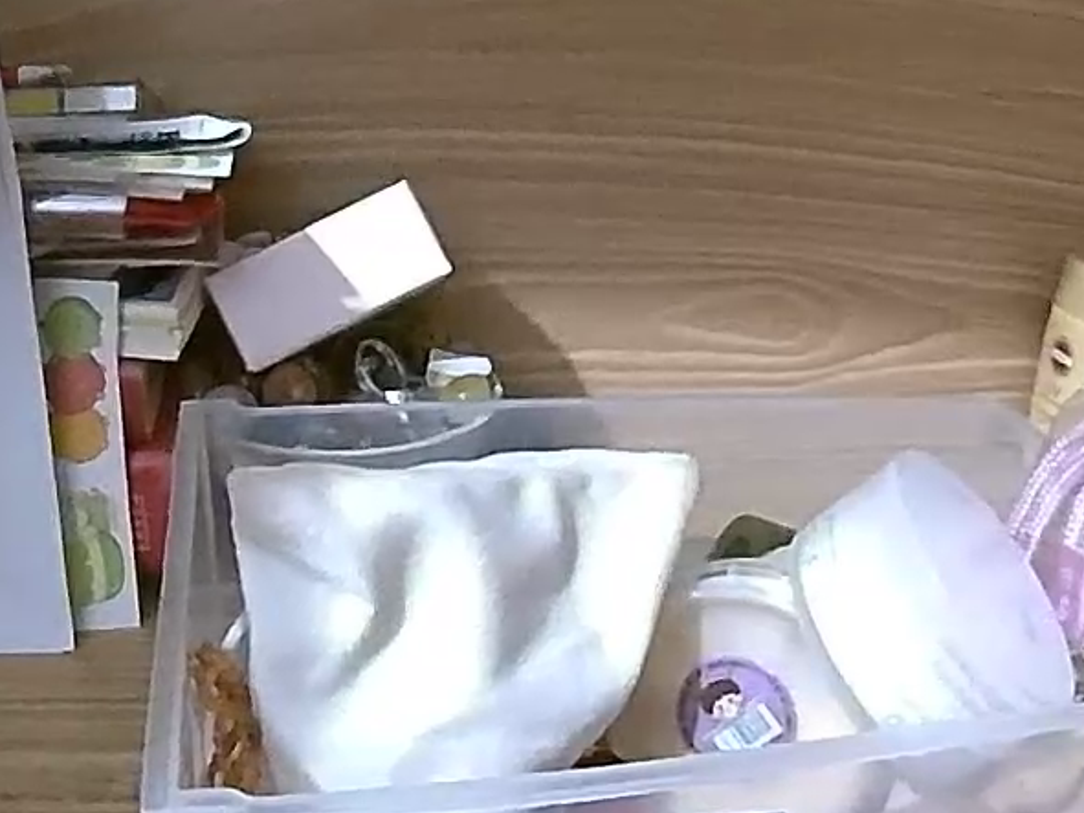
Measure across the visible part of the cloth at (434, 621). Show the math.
Actual size ≈ 8.1 cm
Edges: (248, 630), (657, 612)
Size in the image = √((657 - 248)² + (630 - 612)²) = 409 px
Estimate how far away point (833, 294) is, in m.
0.43
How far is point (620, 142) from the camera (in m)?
0.40
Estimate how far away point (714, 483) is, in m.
0.33
